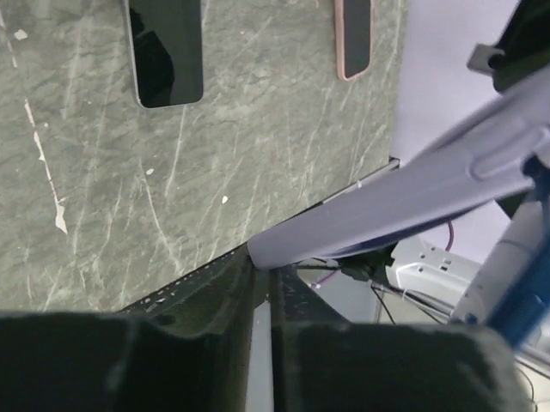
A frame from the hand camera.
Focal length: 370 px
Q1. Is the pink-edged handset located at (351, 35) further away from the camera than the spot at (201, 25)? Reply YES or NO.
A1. YES

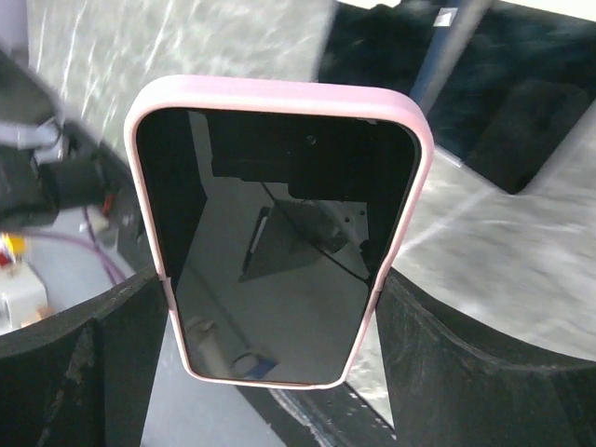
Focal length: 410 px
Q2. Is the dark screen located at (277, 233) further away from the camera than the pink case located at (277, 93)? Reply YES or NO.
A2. YES

